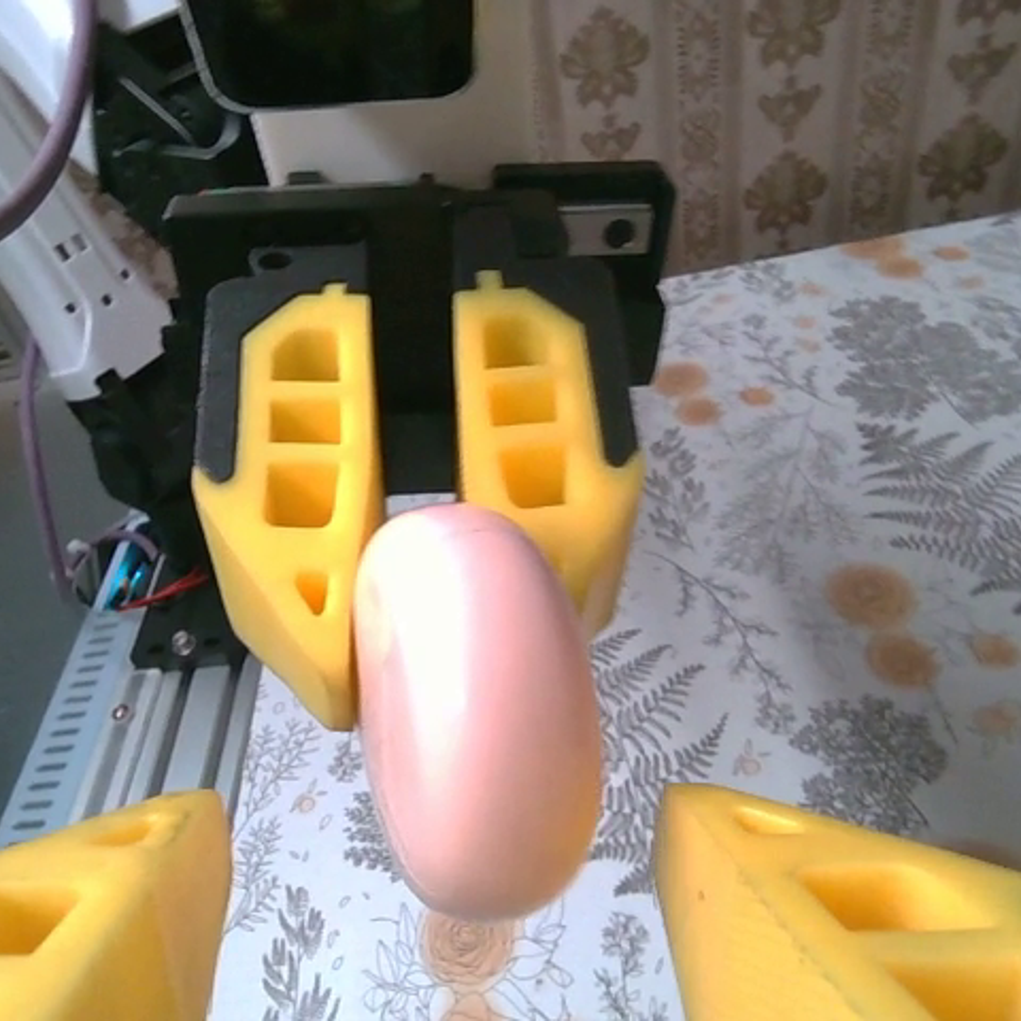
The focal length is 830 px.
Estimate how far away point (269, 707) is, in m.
0.444
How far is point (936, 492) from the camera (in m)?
0.449
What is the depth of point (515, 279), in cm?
13.7
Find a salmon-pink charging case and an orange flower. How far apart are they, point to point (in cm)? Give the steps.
Salmon-pink charging case: at (479, 713), depth ≈ 7.9 cm
Orange flower: at (900, 660), depth ≈ 38.0 cm
Offset in the image plane ≈ 21.8 cm
Depth offset = 38.0 - 7.9 = 30.1 cm
Total distance = √(offset in the image plane² + depth offset²) = √(21.8² + 30.1²) = 37.2 cm
